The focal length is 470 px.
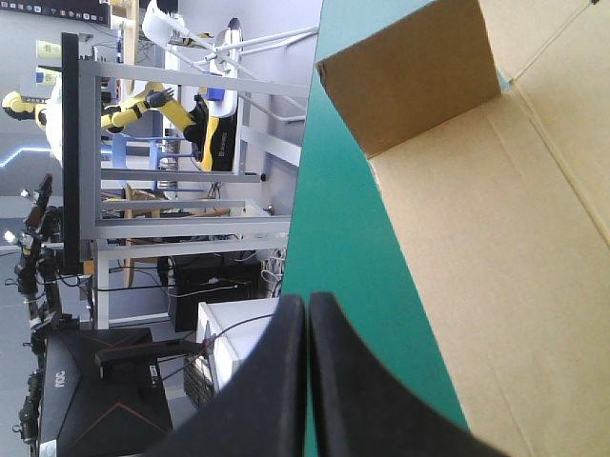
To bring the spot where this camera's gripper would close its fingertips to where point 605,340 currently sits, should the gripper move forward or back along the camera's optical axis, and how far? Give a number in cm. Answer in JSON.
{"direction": "forward", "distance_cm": 10.6}

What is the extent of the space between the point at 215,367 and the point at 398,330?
138.7 centimetres

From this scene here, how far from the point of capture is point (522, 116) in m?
0.27

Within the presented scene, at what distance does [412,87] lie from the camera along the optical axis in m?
0.29

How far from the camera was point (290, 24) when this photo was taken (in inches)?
91.91

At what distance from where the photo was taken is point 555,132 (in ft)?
0.82

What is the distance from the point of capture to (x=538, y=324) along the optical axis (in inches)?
10.13

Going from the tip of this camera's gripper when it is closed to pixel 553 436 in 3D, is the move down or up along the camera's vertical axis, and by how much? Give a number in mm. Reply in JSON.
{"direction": "down", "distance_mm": 84}

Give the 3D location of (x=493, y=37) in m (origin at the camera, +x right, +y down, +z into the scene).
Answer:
(0.118, -0.103, 0.292)

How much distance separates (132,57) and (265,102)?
108.1 cm

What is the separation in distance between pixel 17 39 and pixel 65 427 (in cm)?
432.4

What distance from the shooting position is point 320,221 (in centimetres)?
50.6

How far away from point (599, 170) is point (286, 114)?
2.24 meters

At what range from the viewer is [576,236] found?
240 millimetres

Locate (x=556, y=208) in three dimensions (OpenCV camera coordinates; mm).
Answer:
(134, 2, 250)

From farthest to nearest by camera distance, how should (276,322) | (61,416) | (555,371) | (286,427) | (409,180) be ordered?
(61,416) → (409,180) → (555,371) → (276,322) → (286,427)

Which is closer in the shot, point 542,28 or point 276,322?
point 276,322

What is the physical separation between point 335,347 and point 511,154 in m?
0.23

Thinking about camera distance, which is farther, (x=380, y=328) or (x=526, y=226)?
(x=380, y=328)

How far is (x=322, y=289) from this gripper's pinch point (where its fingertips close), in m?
0.39

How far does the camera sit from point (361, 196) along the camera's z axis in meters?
0.43

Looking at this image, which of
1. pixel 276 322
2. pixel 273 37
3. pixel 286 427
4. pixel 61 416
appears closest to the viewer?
pixel 286 427

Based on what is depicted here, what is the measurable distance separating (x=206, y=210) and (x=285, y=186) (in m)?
0.72

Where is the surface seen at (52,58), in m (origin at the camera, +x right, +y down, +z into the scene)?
(-1.288, -0.762, 2.473)

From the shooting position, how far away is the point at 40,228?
68.60 inches

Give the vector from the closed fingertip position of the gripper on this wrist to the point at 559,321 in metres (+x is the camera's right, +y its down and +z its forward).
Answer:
(0.132, 0.029, 0.127)
